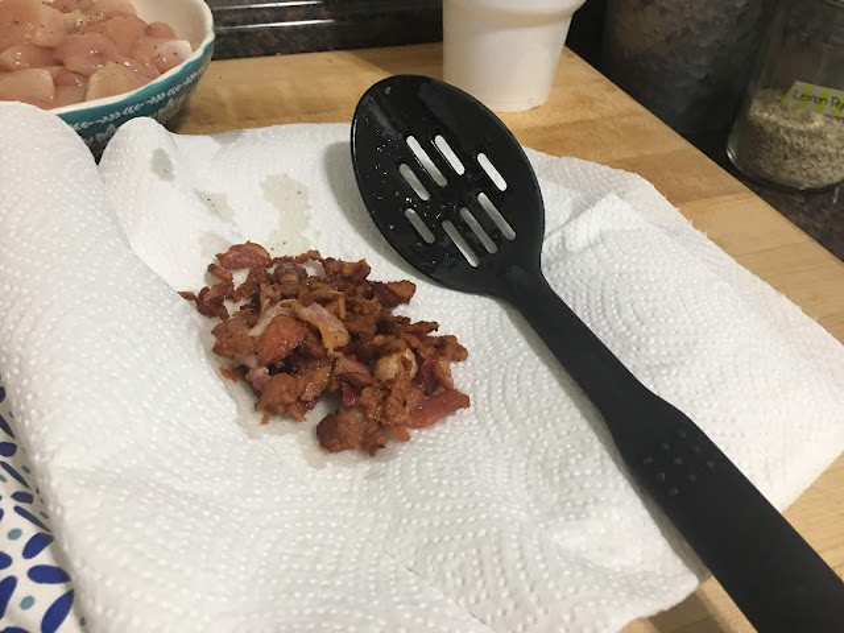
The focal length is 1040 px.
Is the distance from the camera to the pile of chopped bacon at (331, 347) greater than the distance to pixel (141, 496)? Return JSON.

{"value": true}

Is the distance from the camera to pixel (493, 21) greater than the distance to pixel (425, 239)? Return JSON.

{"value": true}

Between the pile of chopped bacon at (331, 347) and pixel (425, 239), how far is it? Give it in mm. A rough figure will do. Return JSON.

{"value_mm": 87}

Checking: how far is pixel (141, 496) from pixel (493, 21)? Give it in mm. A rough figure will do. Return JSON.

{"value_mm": 352}

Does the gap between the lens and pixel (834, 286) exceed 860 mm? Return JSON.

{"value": false}

